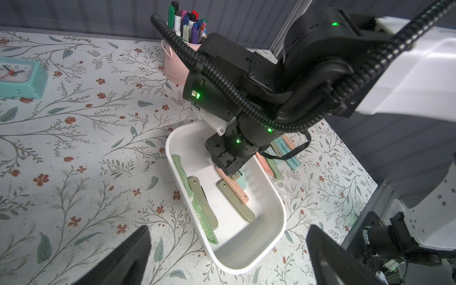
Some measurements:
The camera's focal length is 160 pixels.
1. After going 24 cm forward, am I still short of the white storage box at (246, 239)?
no
2. On which side, left or right, of the fingers is the white storage box? Reply in plain English.
From what I can see, right.
3. How far up or down in the gripper frame must the TCP shift to be aligned with the white storage box? Reply in plain English.
20.9 cm down in the wrist view.
